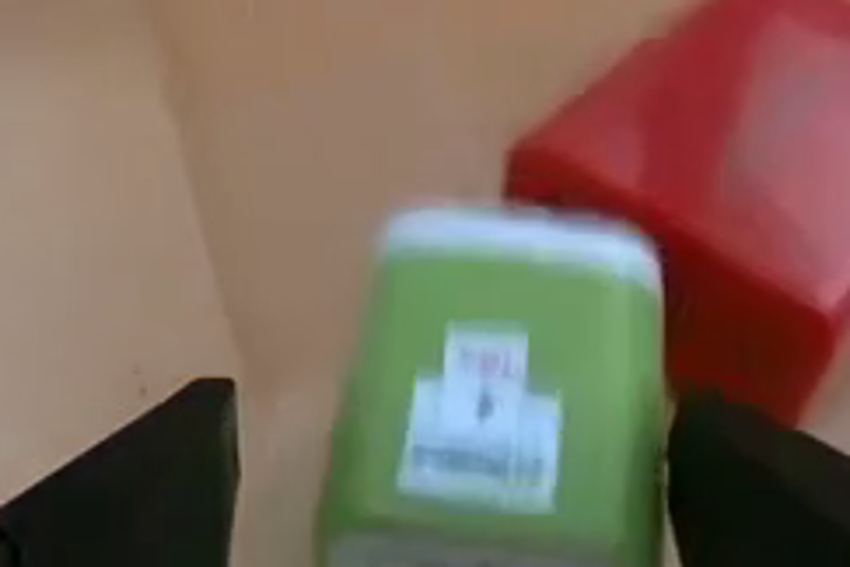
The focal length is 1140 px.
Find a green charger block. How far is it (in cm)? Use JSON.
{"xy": [491, 481], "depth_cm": 10.2}
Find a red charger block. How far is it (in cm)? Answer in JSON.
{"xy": [795, 134], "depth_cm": 13.8}
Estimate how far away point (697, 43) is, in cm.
15.0
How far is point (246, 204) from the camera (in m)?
0.17
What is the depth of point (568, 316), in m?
0.11
